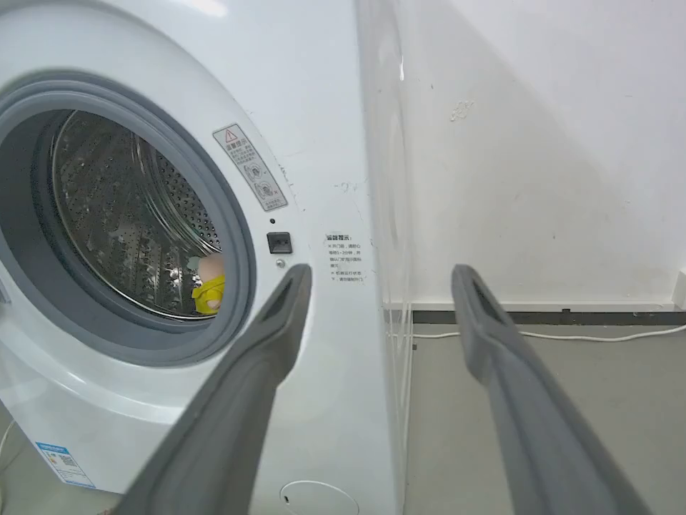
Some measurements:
Estimate the distance that separates the spot at pixel (57, 435) and the plush laundry at (209, 284). No need to be exact. They're about 0.33 m apart.
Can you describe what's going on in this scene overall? A white front-loading washing machine stands on a grey floor beside a white wall, and a soft item with a yellow part sits inside its drum. Two grey gripper fingers reach in from the bottom of the view, and a white cable runs along the base of the wall.
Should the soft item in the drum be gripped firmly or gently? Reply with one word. Gently
Depth to the spot at pixel (57, 435), please. No need to be exact. Roughly 0.57 m.
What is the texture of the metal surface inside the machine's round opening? The metal is shiny and dotted with lots of small holes.
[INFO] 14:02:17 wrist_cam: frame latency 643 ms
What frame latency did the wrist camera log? 643 ms
